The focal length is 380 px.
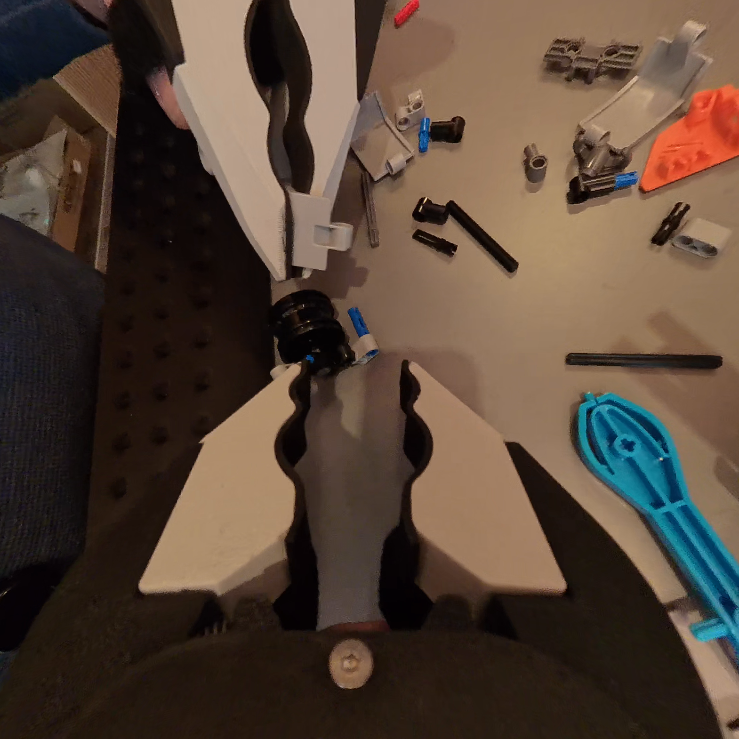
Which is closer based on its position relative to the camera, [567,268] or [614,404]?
[614,404]

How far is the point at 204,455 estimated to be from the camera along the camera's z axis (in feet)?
0.28

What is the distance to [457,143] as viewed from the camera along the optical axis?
0.20m

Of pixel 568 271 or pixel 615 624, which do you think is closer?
pixel 615 624

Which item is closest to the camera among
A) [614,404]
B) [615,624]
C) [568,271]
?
[615,624]

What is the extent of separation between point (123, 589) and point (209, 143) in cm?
12.5

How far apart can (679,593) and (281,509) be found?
0.14 meters

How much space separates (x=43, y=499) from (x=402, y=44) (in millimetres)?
297

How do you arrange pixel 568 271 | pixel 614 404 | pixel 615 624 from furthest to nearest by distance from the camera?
pixel 568 271 > pixel 614 404 > pixel 615 624

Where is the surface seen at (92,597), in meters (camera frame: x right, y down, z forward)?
(-0.044, 0.036, 0.055)

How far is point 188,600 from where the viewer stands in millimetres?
56

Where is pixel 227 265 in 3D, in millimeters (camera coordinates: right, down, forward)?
(-72, -50, 193)

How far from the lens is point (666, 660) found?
52mm

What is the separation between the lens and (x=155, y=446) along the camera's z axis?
170 mm

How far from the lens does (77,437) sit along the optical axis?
177 millimetres

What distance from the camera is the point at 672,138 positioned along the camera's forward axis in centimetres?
16.7

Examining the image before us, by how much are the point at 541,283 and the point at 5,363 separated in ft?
0.76

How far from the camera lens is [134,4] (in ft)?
0.41

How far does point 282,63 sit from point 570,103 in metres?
0.13

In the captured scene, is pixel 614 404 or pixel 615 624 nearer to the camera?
pixel 615 624

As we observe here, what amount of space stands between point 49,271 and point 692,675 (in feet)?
0.94

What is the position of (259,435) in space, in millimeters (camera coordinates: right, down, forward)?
(-28, 17, 93)

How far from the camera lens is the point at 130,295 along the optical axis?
0.20 m
